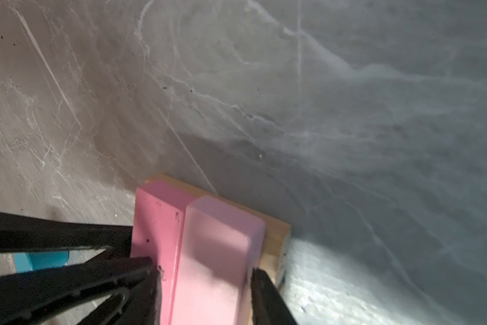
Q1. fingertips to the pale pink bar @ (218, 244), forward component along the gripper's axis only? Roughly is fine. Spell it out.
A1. Nine millimetres.

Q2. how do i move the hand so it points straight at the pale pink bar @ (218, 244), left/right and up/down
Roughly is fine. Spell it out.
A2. Right five millimetres, then up nine millimetres.

